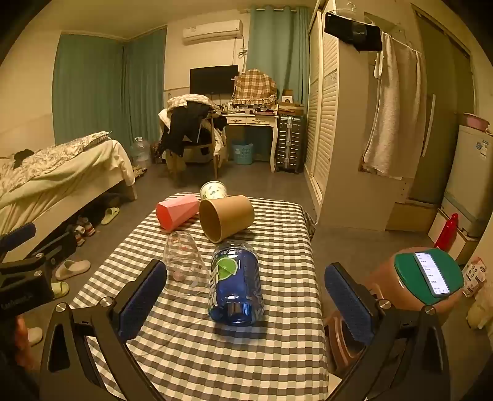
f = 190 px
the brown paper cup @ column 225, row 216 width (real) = 73 mm
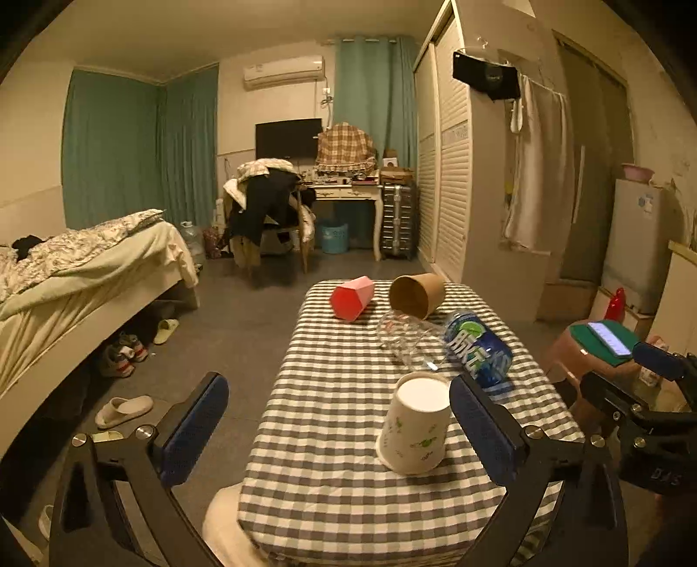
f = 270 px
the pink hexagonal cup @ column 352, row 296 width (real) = 60 mm
